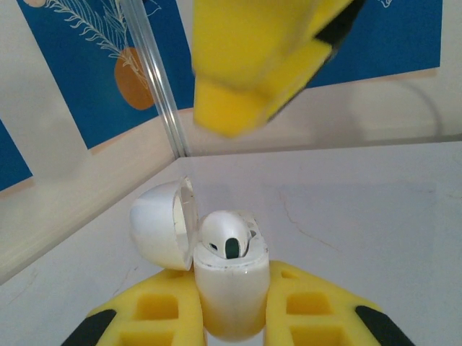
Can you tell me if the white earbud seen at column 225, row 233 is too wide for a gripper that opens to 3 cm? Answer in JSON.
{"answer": false}
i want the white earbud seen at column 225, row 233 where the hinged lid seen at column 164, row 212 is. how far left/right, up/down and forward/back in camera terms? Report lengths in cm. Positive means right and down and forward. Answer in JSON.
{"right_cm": -1.6, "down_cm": -0.5, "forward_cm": 0.1}
